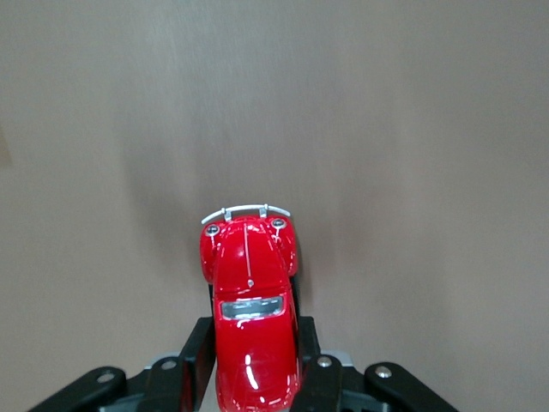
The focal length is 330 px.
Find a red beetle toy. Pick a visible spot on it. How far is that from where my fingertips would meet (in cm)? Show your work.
Where the fingertips would meet: at (256, 335), depth ≈ 16.4 cm
Red beetle toy: at (249, 255), depth ≈ 13.4 cm
Ahead = object depth − fingertip depth = 13.4 − 16.4 = -3.0 cm
Right of the fingertips ≈ -0.1 cm
Down from the fingertips ≈ -4.4 cm
Straight-line distance = √(ahead² + right² + down²) = √((-3.0)² + (-0.1)² + (-4.4)²) = 5.3 cm
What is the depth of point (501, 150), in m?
0.172
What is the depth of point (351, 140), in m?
0.169
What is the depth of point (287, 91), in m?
0.166
